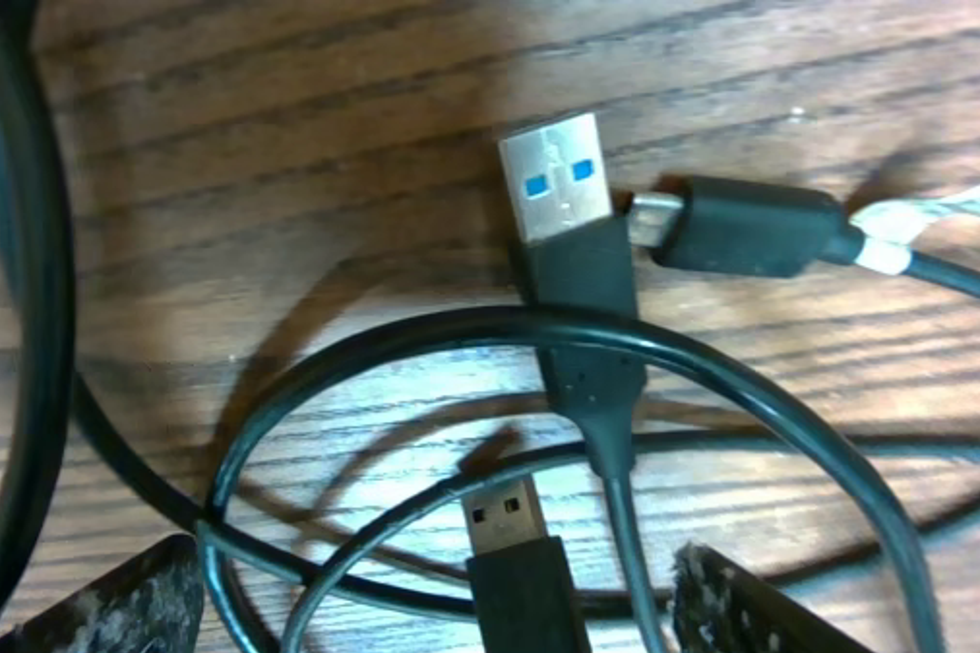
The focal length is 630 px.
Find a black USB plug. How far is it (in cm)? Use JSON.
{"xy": [529, 617], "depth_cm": 9.1}
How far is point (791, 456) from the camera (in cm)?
10.8
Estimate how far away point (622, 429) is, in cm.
8.6
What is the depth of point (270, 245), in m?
0.09
